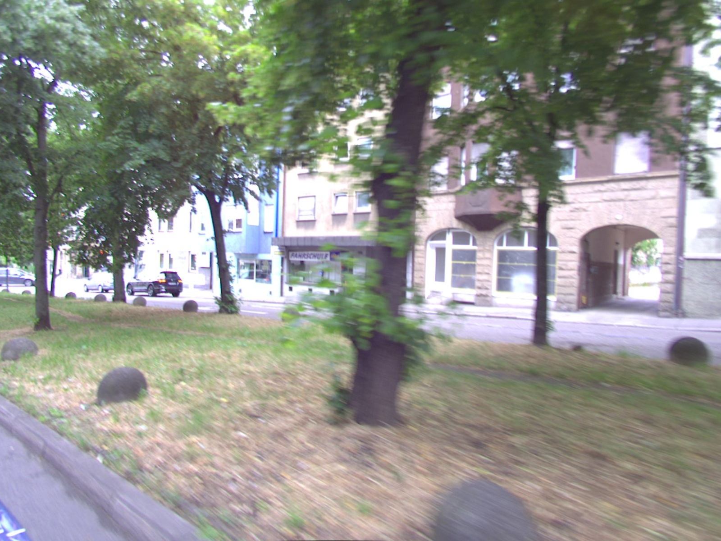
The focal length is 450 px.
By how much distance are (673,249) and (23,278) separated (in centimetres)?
4872

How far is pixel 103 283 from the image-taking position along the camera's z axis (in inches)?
1224

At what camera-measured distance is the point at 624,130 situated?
4.96m

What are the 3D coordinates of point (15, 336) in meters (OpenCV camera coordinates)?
(-6.49, 1.20, 8.10)

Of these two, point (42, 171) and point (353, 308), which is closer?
point (42, 171)

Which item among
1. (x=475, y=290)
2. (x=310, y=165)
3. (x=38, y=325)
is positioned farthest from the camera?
(x=475, y=290)

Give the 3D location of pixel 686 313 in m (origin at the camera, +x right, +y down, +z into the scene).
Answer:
(10.16, 1.28, 14.64)

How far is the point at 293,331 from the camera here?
8.61m

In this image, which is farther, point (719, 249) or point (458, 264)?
point (458, 264)

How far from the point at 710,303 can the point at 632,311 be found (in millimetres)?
2903

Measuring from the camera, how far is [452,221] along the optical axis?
19647mm

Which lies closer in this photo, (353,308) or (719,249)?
(719,249)

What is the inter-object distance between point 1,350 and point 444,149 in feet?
23.8

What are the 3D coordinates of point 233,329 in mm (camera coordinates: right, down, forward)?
(-2566, 1160, 8954)

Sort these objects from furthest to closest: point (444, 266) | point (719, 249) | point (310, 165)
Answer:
point (444, 266) → point (719, 249) → point (310, 165)

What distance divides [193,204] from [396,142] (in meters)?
8.41

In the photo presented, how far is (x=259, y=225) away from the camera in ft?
91.0

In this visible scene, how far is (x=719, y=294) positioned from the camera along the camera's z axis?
14.2 meters

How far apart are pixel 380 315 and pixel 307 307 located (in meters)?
4.23

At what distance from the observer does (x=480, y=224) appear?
18.6 metres

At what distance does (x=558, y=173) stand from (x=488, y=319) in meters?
9.32

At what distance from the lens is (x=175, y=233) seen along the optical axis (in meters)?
36.9

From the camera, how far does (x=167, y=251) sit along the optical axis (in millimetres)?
37458
